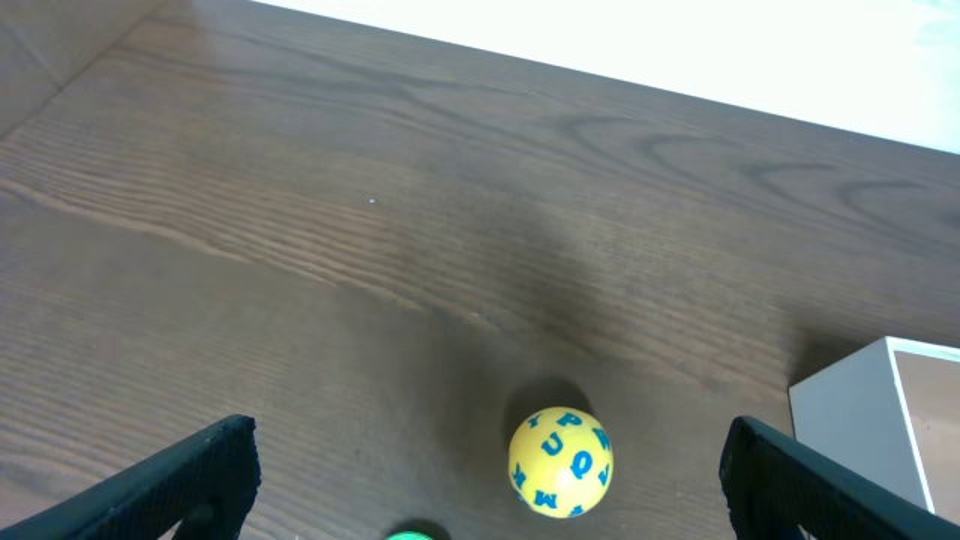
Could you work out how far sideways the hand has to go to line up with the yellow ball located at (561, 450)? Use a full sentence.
Laterally, the yellow ball located at (561, 450) lies away from the gripper tips by 46 millimeters right.
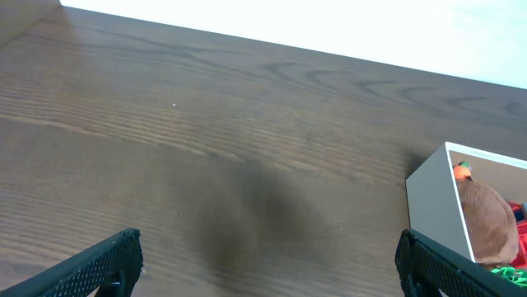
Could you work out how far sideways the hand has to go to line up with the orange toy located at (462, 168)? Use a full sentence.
Laterally, the orange toy located at (462, 168) lies away from the gripper tips by 271 millimeters right.
